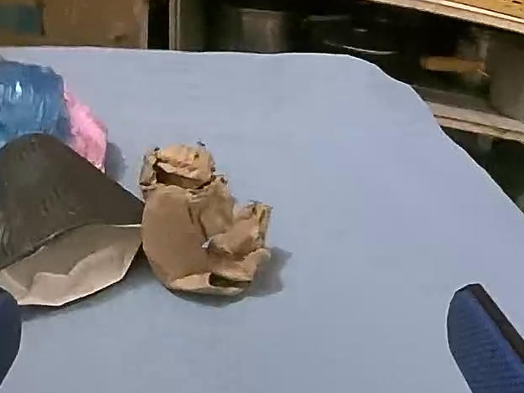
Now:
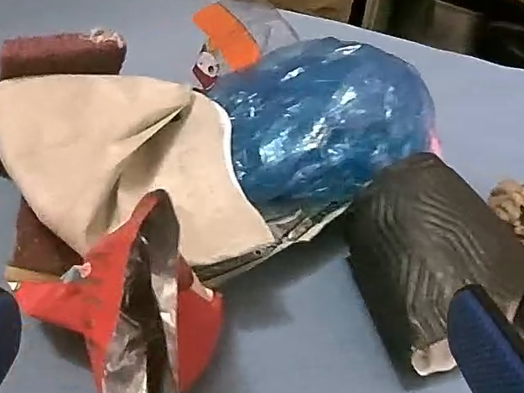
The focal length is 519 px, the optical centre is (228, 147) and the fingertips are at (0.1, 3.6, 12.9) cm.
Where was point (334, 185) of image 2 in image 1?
out of view
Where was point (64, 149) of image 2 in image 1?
out of view
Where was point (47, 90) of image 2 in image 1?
out of view
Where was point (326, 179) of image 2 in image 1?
out of view
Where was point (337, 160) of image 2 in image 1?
out of view
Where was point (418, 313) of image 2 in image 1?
out of view
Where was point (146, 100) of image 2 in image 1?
out of view
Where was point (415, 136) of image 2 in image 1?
[32, 123]
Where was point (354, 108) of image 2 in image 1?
out of view
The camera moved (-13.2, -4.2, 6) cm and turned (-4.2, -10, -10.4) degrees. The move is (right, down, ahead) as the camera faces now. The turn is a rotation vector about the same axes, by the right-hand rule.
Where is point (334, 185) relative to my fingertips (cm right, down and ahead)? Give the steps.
In image 1: out of view, so can't triangulate
Estimated depth ≈ 21.2 cm
Right of the camera = (x − centre x) × depth / focal length = (334 − 228) × 21.2 / 519 = 4.3 cm
Down from the camera = (y − centre y) × depth / focal length = (185 − 147) × 21.2 / 519 = 1.6 cm
From the fingertips = (right, down, depth) − fingertips = (4.3, 1.6, 21.2) − (0.1, 3.6, 12.9) = (4.2, -2.0, 8.3) cm
Is that point where the fingertips would close? no
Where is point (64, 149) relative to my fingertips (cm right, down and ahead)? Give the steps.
In image 1: out of view, so can't triangulate
Estimated depth ≈ 17.5 cm
Right of the camera ≈ -5.7 cm
Down from the camera ≈ 0.1 cm
From the fingertips = (right, down, depth) − fingertips = (-5.7, 0.1, 17.5) − (0.1, 3.6, 12.9) = (-5.8, -3.5, 4.6) cm
Is that point where the fingertips would close? no
